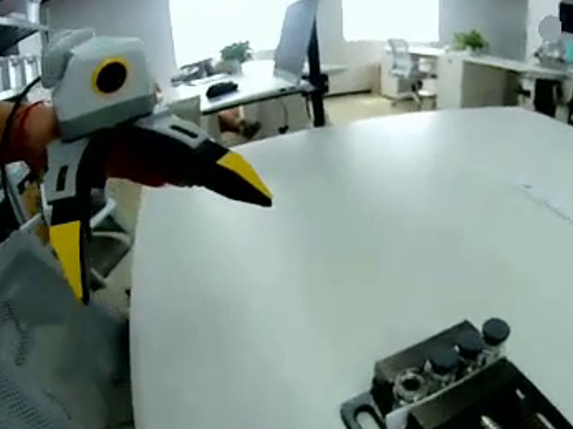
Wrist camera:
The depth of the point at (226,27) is 13.1 feet.
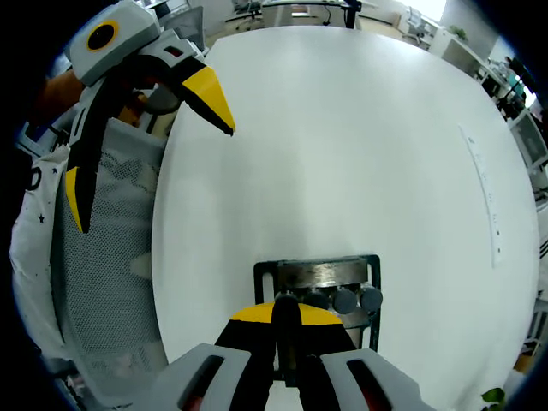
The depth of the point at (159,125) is 3.9 feet.
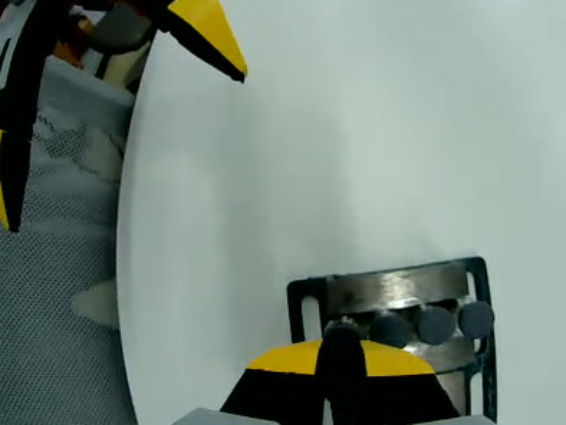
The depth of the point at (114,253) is 0.9 feet.
